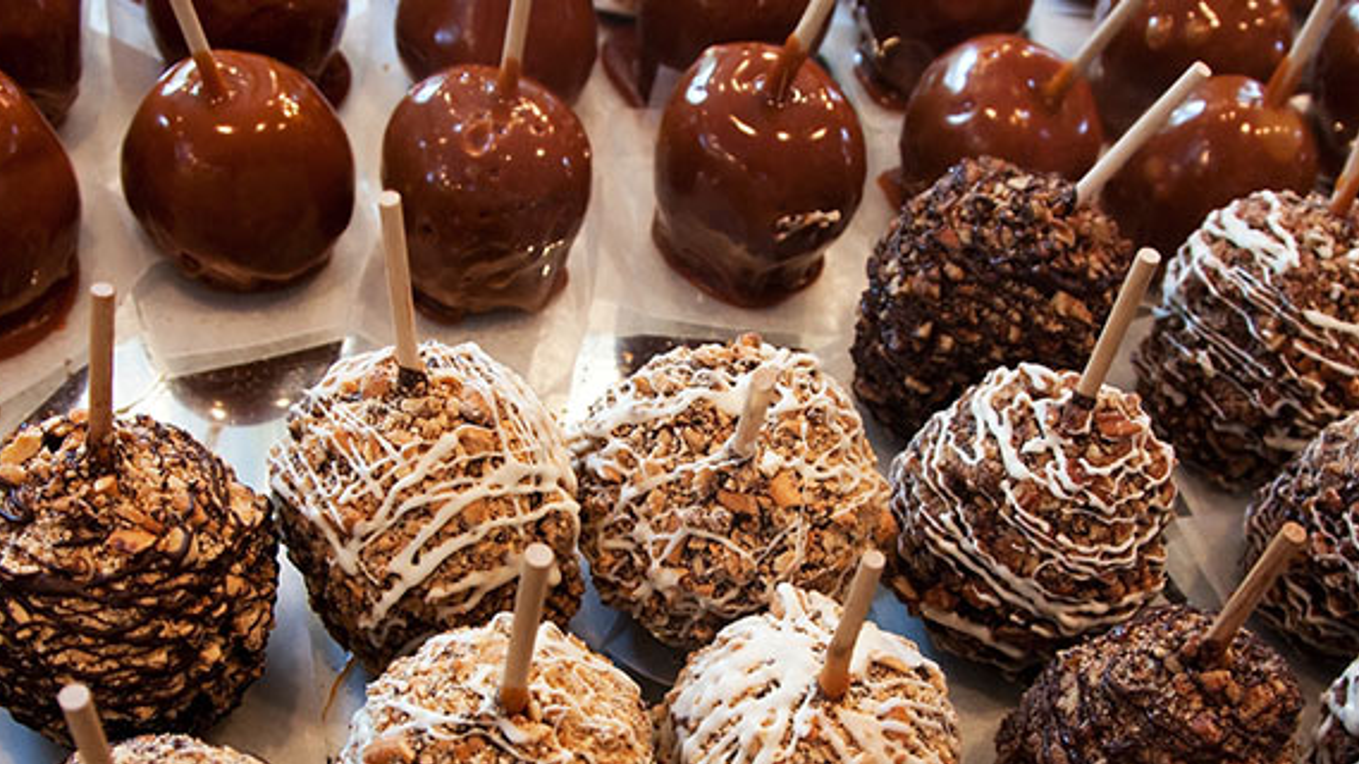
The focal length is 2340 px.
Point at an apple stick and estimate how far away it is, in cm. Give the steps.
Position in the image: (400, 282)
Edge pixels: (388, 189), (409, 371)
Size in the image = sqrt((409 - 388)^2 + (371 - 189)^2) = 183 px
Real size ≈ 4.9 cm
Depth = focal length * real size / size in the image = 2340 * 4.9 / 183 = 62.7 cm
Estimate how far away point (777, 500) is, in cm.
66.2
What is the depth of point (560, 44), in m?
0.855
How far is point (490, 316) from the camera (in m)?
0.822
